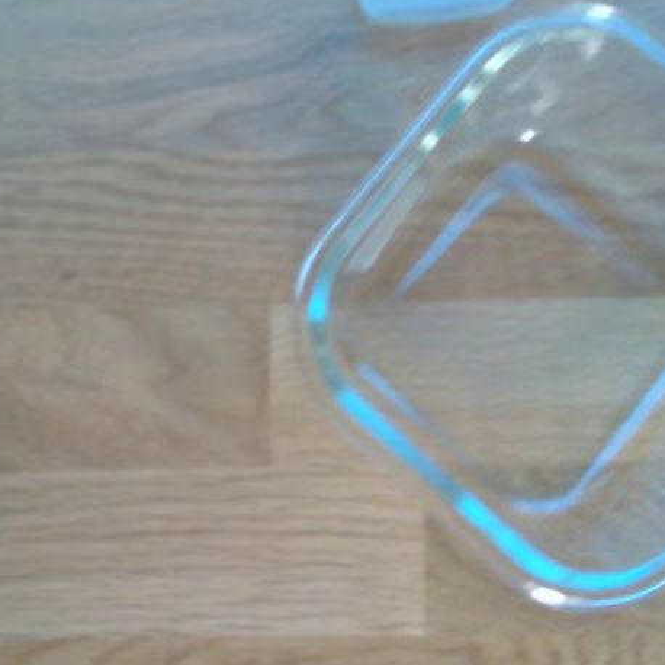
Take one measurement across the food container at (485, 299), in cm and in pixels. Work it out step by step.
Actual size ≈ 16.7 cm
Edge pixels: (484, 42), (484, 558)
Apparent size = 558 - 42 = 516 px
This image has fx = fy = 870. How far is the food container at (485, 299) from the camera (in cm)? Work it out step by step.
Depth = focal length * actual size / apparent size = 870 * 16.7 / 516 = 28.2 cm
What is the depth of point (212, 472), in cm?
27.8
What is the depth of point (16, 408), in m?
0.28
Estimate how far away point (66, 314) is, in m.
0.28
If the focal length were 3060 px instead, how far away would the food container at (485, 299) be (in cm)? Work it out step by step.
Depth = focal length * actual size / apparent size = 3060 * 16.7 / 516 = 99.0 cm
